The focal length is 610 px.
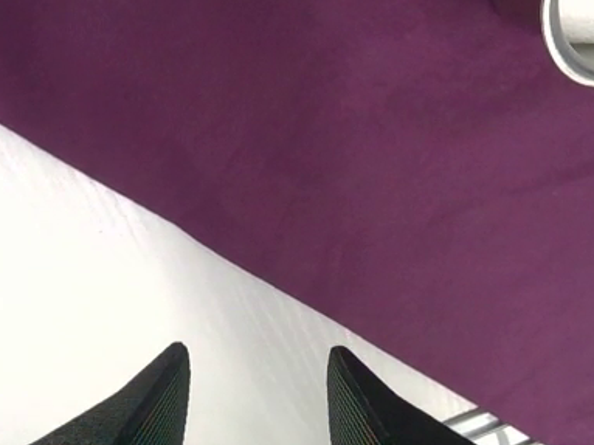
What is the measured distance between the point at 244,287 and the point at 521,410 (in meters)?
0.187

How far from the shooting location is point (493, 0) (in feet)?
0.673

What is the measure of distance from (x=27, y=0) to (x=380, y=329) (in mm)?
189

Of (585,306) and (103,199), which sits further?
(585,306)

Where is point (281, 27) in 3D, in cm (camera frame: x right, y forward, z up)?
(-0.5, 19.5, 6.1)

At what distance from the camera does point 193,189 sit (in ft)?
0.702

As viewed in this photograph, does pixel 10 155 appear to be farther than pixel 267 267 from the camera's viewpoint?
No

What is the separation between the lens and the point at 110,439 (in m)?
0.085

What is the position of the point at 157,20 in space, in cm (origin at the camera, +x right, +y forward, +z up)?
(-4.2, 18.4, 6.0)

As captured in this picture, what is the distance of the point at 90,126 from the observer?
0.193 meters

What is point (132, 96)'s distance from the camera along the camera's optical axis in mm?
192

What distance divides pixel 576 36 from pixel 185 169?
128mm

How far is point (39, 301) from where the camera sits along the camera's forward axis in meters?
0.219

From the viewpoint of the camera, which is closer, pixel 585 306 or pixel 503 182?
pixel 503 182

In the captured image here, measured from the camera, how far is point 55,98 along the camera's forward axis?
0.608ft

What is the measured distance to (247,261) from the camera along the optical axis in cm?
23.5

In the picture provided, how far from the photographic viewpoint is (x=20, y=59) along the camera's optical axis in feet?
0.583

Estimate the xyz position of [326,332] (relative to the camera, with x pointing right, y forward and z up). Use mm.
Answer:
(13, 267, -49)

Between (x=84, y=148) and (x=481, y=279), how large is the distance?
0.585 feet

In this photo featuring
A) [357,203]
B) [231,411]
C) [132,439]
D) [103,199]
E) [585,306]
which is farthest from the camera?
[585,306]

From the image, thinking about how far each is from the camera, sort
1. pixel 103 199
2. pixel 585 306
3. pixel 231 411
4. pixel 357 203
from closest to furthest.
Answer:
pixel 103 199 → pixel 357 203 → pixel 231 411 → pixel 585 306

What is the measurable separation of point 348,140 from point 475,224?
2.87 inches

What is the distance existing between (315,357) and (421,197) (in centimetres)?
8.7
